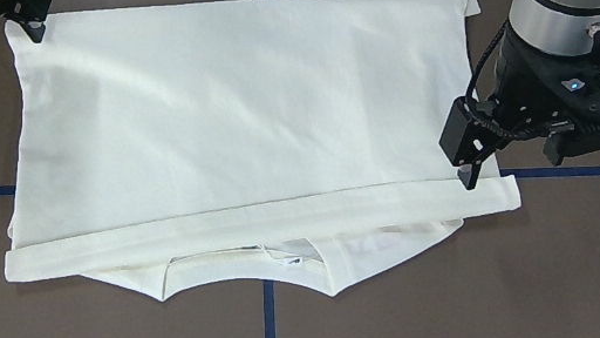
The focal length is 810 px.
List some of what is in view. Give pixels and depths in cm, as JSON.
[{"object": "cream long-sleeve shirt", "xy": [165, 151], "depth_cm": 82.9}]
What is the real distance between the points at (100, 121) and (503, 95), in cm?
42.1
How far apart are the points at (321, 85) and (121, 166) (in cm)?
22.5
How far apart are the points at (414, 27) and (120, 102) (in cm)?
32.6
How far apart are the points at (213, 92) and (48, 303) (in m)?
0.262
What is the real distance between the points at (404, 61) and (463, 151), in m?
0.213
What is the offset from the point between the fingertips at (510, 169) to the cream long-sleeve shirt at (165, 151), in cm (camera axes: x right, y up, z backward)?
-33.5, 0.9, -7.8
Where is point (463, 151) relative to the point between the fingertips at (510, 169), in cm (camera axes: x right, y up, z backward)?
-5.5, 2.3, 6.7
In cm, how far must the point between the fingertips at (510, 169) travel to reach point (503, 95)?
11.9
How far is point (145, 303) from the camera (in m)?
0.778
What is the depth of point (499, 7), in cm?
93.2
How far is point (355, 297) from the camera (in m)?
0.786
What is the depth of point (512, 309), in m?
0.789
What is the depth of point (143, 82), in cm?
85.5
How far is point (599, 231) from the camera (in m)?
0.823
